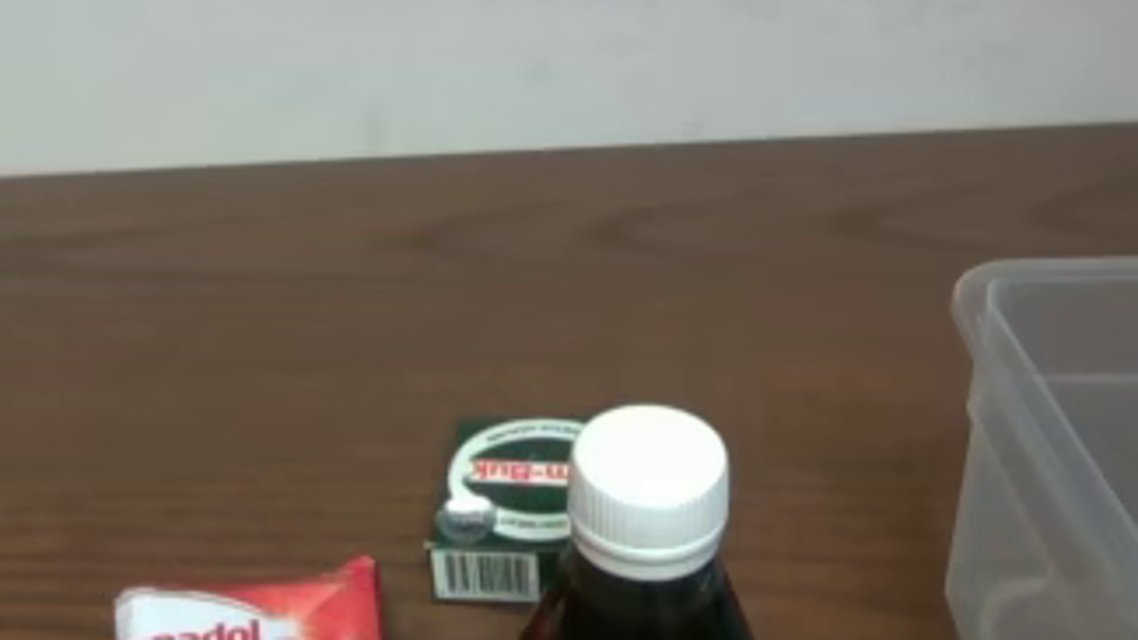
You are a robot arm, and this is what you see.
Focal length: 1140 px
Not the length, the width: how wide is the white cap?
29 millimeters

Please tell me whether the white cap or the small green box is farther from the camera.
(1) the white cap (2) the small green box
2

